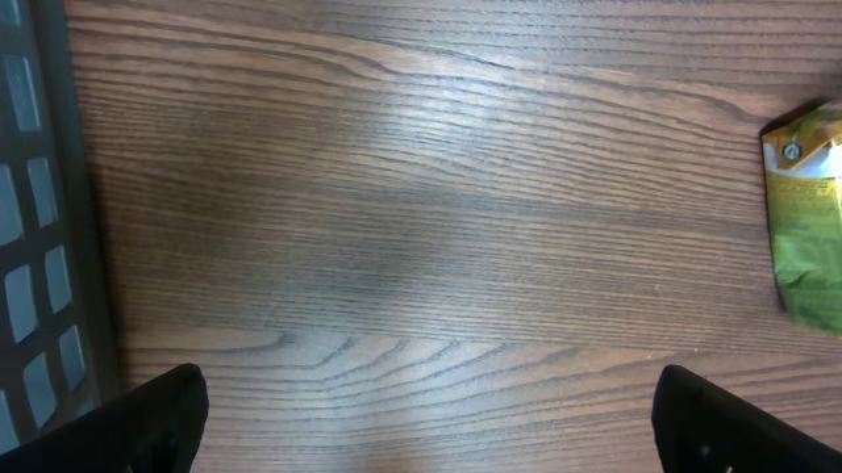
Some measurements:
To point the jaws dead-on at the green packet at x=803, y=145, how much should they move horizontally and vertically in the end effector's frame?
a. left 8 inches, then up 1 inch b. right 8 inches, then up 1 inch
b
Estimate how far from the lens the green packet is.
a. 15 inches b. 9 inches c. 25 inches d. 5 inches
b
